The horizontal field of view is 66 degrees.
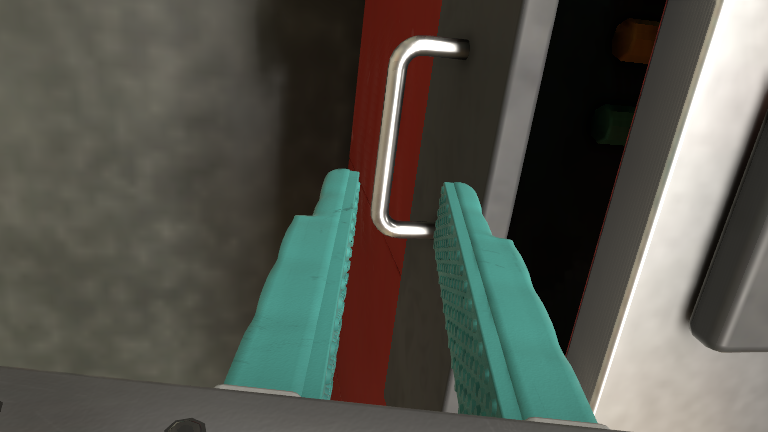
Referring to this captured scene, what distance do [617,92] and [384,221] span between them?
0.564ft

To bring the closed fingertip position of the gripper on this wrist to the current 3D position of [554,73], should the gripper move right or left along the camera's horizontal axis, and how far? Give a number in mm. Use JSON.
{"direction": "right", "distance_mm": 98}

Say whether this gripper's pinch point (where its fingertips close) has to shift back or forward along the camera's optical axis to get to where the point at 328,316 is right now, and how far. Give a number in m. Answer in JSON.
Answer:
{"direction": "back", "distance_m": 0.092}

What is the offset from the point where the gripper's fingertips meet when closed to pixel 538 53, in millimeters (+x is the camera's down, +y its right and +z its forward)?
(-64, 59, 35)

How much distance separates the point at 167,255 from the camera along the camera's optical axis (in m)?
1.129

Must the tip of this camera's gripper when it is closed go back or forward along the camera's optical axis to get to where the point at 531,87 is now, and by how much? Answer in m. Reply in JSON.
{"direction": "forward", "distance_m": 0.040}

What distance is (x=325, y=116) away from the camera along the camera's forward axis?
108.0 cm

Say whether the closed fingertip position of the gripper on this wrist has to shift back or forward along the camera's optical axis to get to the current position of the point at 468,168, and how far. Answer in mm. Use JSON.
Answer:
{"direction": "forward", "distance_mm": 78}

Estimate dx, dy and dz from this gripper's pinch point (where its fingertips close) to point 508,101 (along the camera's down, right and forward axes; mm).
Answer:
(-46, 48, 41)

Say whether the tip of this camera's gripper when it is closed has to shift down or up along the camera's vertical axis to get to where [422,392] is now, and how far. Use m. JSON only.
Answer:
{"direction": "down", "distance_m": 0.107}

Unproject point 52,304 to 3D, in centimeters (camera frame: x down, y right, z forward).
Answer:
(16.9, -63.3, 112.5)

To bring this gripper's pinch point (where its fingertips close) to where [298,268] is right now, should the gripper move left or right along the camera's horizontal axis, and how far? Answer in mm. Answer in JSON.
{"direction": "left", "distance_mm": 24}

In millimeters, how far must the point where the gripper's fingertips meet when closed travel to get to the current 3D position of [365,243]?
640

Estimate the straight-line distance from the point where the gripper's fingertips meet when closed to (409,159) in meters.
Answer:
0.419

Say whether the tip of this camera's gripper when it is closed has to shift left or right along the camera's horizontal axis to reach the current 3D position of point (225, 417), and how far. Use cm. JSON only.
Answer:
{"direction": "left", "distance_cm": 2.4}

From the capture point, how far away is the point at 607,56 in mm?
356

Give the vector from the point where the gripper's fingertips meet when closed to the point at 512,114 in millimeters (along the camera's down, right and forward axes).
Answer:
(-40, 50, 43)

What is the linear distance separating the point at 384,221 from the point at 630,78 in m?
0.181

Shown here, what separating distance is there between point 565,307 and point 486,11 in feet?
0.781

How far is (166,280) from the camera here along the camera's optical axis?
1.149 meters
